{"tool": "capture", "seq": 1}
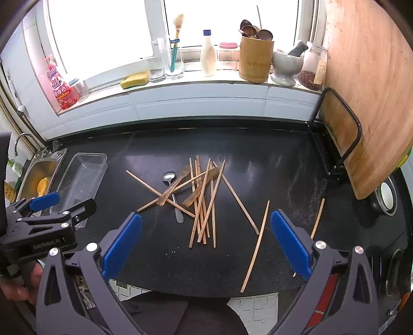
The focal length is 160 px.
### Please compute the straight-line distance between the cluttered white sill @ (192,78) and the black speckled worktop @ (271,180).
386 mm

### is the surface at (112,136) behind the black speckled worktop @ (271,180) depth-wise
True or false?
True

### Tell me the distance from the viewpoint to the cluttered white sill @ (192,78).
430 mm

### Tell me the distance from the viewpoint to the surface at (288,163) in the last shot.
453 mm

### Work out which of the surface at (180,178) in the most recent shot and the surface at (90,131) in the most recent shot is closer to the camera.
The surface at (180,178) in the most recent shot

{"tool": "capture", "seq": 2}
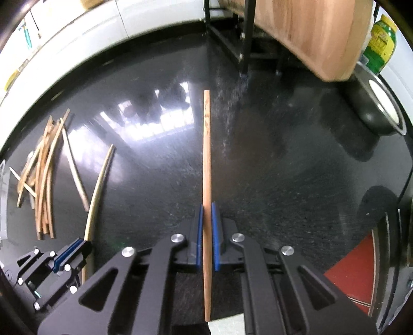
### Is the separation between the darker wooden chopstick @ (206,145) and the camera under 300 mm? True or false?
True

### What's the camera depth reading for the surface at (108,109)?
204 mm

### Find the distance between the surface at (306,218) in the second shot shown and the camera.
137 mm

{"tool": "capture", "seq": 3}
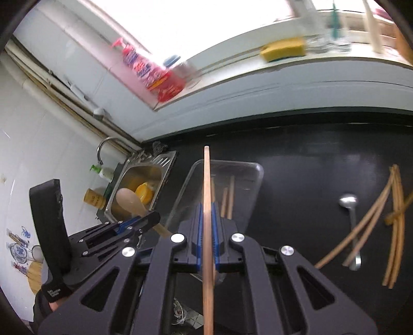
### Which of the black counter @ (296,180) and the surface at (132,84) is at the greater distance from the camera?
The surface at (132,84)

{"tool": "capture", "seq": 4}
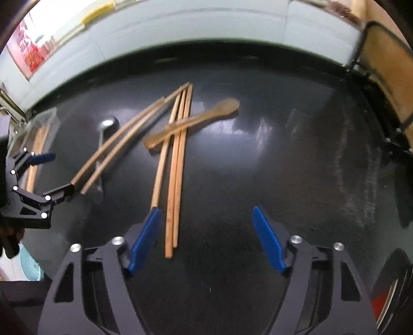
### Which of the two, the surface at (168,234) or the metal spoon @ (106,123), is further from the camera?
The metal spoon @ (106,123)

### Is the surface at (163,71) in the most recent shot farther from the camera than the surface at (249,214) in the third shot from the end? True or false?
True

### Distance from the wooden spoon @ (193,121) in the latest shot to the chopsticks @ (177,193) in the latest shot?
99 mm

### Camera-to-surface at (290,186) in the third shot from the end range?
150 mm

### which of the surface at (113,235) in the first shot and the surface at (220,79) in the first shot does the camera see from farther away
The surface at (220,79) in the first shot

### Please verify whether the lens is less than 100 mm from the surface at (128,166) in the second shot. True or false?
False

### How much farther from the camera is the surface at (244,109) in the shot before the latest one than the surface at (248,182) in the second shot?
259 mm

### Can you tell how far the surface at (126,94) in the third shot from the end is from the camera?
212 mm

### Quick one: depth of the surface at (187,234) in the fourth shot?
162 mm

